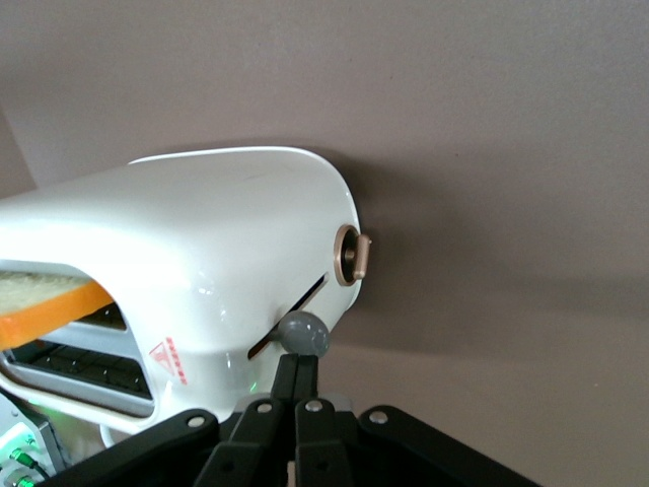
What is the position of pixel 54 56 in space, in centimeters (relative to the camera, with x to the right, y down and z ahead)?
(-23.9, -16.4, 33.7)

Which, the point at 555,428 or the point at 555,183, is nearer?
the point at 555,183

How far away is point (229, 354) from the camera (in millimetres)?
158

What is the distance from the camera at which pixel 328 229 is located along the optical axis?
0.230 m

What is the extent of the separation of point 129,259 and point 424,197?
182 mm

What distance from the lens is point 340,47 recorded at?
9.67 inches

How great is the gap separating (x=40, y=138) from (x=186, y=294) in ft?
1.154

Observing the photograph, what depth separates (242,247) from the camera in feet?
0.551

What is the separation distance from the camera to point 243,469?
3.33 inches

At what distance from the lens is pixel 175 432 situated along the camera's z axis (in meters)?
0.102

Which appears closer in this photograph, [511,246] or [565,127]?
[565,127]

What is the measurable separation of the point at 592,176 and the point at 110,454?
0.254m

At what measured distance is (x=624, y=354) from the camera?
24.7cm

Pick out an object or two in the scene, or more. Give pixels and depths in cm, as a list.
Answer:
- bronze dial (351,254): 24.7 cm
- grey toaster button (301,334): 16.9 cm

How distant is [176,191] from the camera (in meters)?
0.189

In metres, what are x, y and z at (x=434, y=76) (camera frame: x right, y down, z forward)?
(0.063, -0.100, 0.232)

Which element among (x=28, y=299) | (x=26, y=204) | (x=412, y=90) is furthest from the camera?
(x=412, y=90)

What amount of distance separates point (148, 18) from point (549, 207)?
310mm
